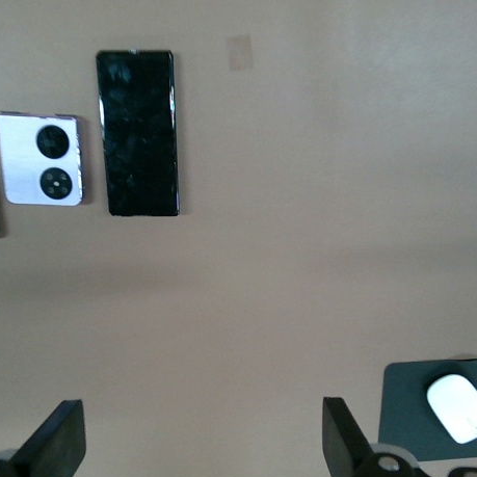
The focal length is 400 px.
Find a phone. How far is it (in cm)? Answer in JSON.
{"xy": [136, 80], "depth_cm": 37.7}
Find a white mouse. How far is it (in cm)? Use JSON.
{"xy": [457, 402], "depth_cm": 49.9}
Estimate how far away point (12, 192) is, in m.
0.40
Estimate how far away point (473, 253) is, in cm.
45.4
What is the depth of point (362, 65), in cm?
38.7
